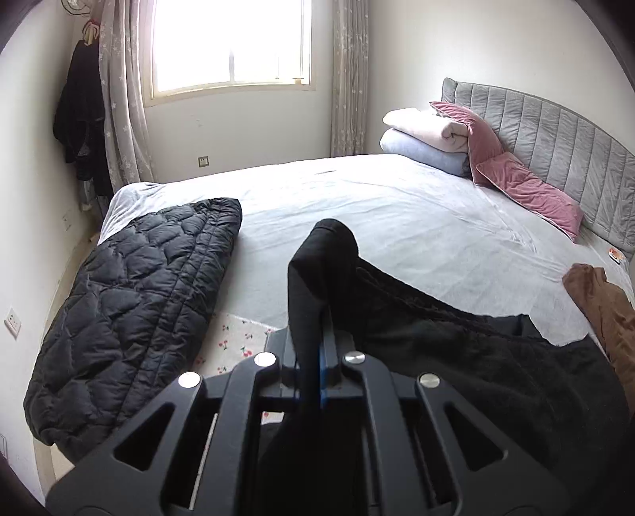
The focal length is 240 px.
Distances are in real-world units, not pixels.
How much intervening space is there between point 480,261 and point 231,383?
59.7cm

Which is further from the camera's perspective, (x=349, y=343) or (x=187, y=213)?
(x=187, y=213)

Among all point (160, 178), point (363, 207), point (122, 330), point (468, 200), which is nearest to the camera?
point (122, 330)

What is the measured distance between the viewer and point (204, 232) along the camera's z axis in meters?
0.423

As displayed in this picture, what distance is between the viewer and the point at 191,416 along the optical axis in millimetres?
50

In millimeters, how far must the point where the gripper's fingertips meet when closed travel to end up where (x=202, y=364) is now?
230

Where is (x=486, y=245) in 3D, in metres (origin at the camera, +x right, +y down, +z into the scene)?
(0.490, -0.016, 0.542)

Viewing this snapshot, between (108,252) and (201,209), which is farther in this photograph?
(201,209)

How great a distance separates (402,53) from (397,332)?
92.22 inches

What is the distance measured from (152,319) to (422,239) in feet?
1.875

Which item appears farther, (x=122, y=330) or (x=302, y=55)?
(x=302, y=55)

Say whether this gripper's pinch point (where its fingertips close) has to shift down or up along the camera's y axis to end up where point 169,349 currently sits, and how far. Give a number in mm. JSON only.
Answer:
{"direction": "down", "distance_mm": 80}

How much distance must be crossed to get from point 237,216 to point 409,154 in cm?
119.6

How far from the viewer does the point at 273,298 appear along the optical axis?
386mm

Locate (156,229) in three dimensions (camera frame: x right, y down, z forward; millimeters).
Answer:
(-290, -42, 403)

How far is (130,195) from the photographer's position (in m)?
0.683

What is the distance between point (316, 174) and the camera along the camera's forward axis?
0.944 metres

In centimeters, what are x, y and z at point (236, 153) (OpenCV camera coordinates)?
(-57.4, -78.5, 178.9)

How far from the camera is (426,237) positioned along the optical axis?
0.556 meters

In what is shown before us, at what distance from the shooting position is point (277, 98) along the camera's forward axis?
5.608 feet

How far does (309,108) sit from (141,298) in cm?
209.2

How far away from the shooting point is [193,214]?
46.7 cm

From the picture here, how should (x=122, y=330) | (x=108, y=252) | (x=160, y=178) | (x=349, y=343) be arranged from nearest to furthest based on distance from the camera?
(x=349, y=343) < (x=122, y=330) < (x=108, y=252) < (x=160, y=178)

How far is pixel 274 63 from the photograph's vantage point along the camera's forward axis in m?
1.604

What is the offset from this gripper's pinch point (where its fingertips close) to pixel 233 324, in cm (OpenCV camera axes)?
(-11.0, 7.3, 20.6)

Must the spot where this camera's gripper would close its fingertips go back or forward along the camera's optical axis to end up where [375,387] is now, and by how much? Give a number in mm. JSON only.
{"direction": "back", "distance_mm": 68}

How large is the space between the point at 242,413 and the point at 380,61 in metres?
2.575
